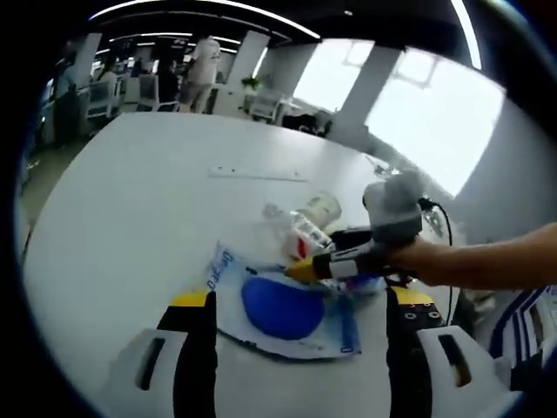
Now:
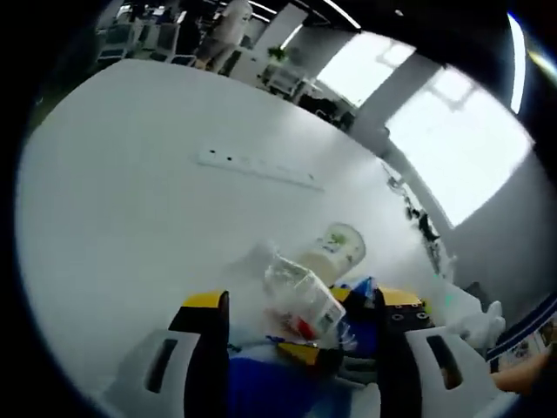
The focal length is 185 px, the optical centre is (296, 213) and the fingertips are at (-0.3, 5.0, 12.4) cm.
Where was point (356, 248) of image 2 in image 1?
[330, 204]
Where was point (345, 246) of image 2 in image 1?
[321, 202]
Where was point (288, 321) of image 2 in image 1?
[291, 251]
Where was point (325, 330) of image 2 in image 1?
[318, 249]
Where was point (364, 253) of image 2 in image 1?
[340, 209]
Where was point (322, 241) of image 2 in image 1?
[305, 203]
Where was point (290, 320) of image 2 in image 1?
[291, 250]
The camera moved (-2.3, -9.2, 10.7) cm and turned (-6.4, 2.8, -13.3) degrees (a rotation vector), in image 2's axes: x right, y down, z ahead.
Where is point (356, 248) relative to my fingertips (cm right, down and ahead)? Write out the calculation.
Match in image 1: (330, 204)
Lens distortion: small
With the camera's turn undone = (330, 204) rotated by (6.4, -2.8, 13.3) degrees = (325, 191)
Shift in y = 191 - 248 = -57 px
Pixels from centre = 191 - 213 = -22 px
Depth = (focal length · move down - pixels from centre · move ahead) / shift = (185 · (-9.2) - (-22) · 10.7) / (-57) = (-1702 - (-235.4)) / (-57) = -1466.6 / (-57) = 25.7 cm
Right of the camera ≈ 8.7 cm
Down from the camera ≈ 5.0 cm
Offset = (right, down, depth) - fingertips = (8.7, 5.0, 25.7) - (-0.3, 5.0, 12.4) = (9.0, 0.0, 13.3) cm
Between the fingers? no
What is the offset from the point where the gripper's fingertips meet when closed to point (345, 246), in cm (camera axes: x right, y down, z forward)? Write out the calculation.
Match in image 1: (321, 202)
Lens distortion: small
With the camera's turn undone = (321, 202) rotated by (6.4, -2.8, 13.3) degrees = (316, 186)
Shift in y = 186 - 246 = -60 px
Pixels from centre = 186 - 213 = -27 px
Depth = (focal length · move down - pixels from centre · move ahead) / shift = (185 · (-9.2) - (-27) · 10.7) / (-60) = (-1702 - (-288.9)) / (-60) = -1413.1 / (-60) = 23.6 cm
Right of the camera ≈ 6.5 cm
Down from the camera ≈ 4.2 cm
Offset = (right, down, depth) - fingertips = (6.5, 4.2, 23.6) - (-0.3, 5.0, 12.4) = (6.8, -0.8, 11.2) cm
Between the fingers? no
